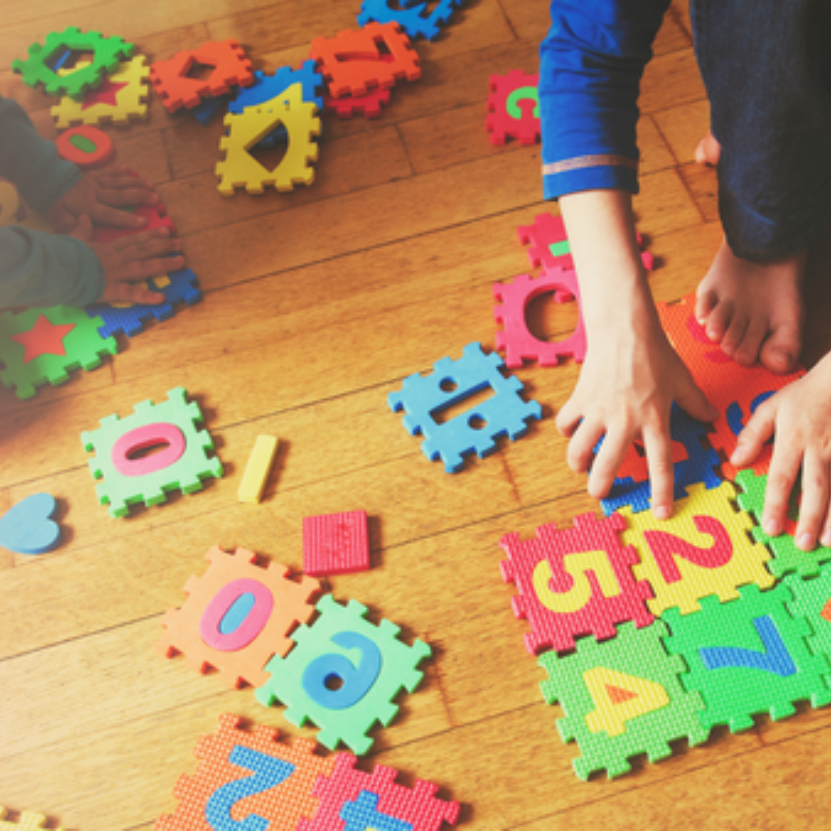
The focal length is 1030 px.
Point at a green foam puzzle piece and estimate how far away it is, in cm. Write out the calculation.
Pixel: (345, 662)
Edges: (264, 704), (419, 640)
Size in the image = sqrt((419 - 264)**2 + (704 - 640)**2) = 168 px
Real size ~ 14.7 cm
Depth = focal length * real size / size in the image = 1030 * 14.7 / 168 = 90.1 cm
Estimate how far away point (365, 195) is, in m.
1.199
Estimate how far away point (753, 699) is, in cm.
85.2
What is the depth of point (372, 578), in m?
0.952
